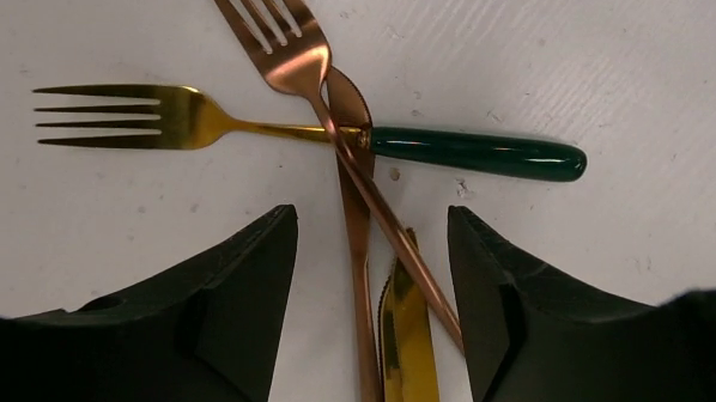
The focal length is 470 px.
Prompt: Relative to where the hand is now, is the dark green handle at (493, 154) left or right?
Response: Right.

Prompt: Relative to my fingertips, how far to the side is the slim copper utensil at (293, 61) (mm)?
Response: Left: 26 millimeters.

